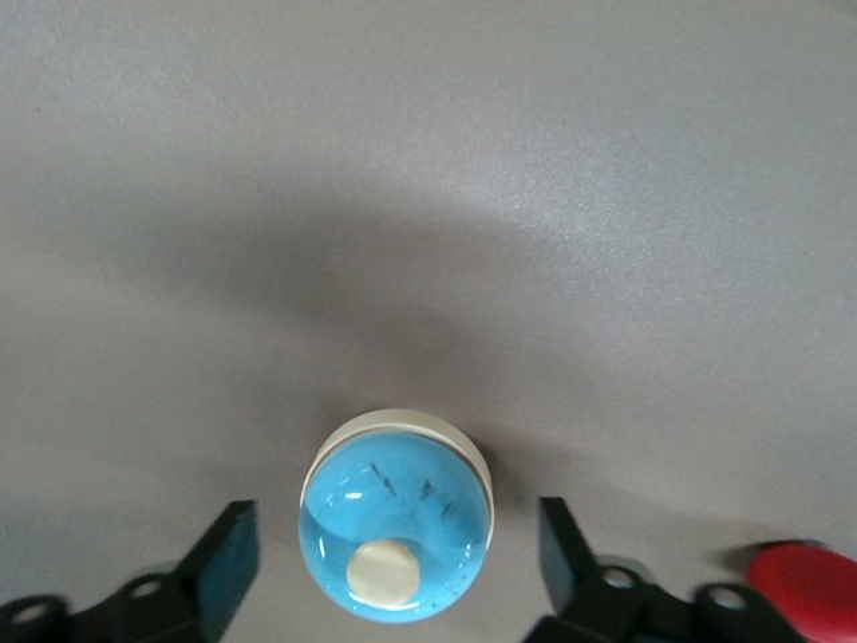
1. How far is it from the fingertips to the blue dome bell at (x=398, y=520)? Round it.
3 centimeters
